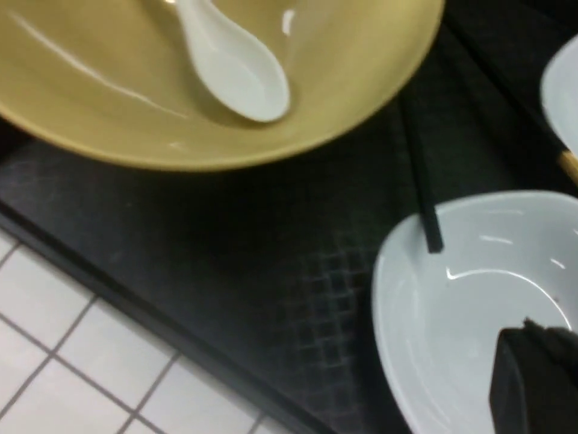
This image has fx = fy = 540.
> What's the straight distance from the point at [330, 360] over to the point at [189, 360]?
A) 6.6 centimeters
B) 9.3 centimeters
A) 6.6 centimeters
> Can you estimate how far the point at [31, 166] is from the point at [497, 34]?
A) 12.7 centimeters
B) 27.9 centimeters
B) 27.9 centimeters
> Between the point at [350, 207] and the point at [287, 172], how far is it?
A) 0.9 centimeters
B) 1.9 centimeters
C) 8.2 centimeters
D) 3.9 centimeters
D) 3.9 centimeters
